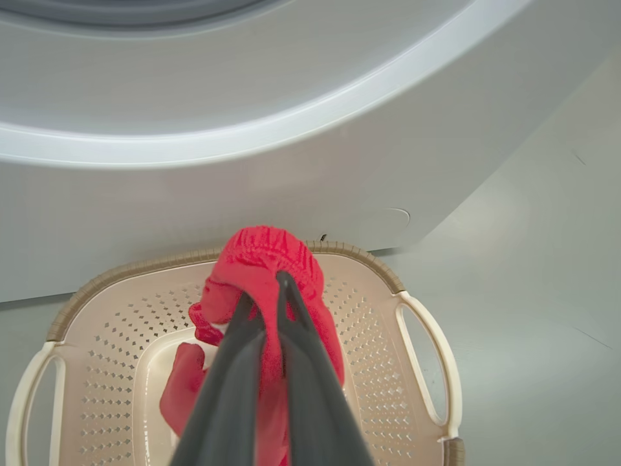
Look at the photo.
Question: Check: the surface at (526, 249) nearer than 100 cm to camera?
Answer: Yes

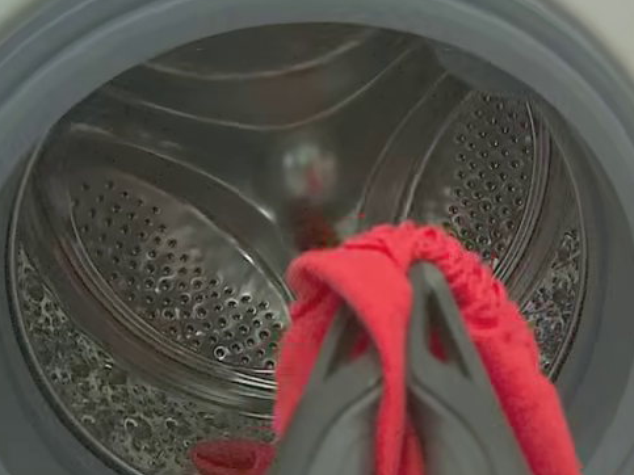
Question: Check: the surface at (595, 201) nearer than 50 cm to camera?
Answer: Yes

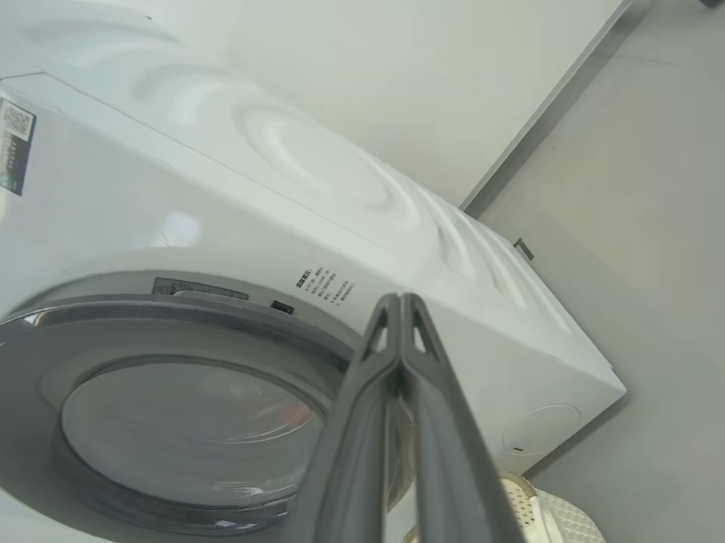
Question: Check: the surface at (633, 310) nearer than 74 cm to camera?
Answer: Yes

